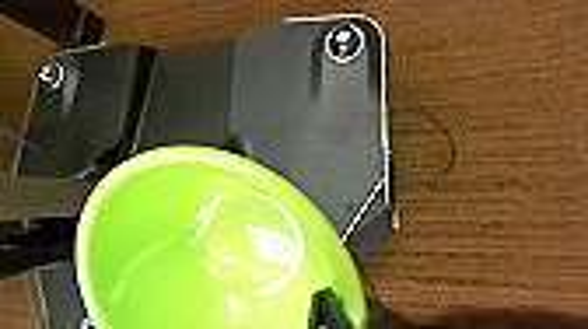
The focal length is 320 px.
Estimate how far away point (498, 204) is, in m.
0.596
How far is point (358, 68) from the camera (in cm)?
45.4
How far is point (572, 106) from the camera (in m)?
0.590
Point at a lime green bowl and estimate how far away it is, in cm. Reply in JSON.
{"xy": [211, 250], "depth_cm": 16.3}
